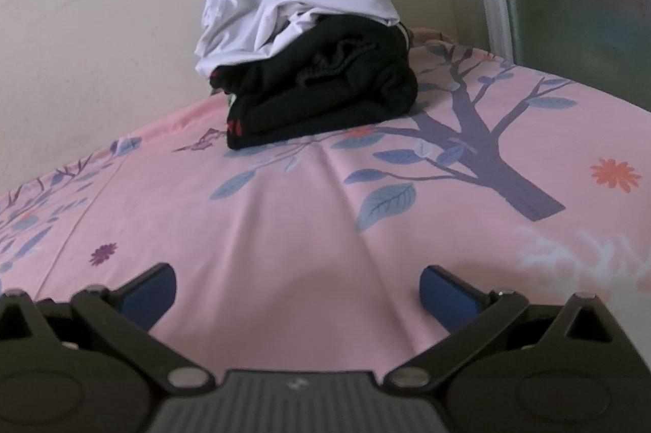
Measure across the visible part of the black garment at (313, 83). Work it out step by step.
Physical size ≈ 7.9 cm
Opposite edges: (304, 33), (323, 132)
Size in the image = √((323 - 304)² + (132 - 33)²) = 101 px
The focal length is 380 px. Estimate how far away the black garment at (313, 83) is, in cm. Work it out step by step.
Distance = focal length · physical size / size in the image = 380 · 7.9 / 101 = 29.7 cm
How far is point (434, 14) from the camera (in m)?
0.49
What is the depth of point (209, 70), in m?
0.30
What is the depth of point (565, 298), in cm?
11.5
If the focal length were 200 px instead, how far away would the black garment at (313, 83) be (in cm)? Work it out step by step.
Distance = focal length · physical size / size in the image = 200 · 7.9 / 101 = 15.6 cm
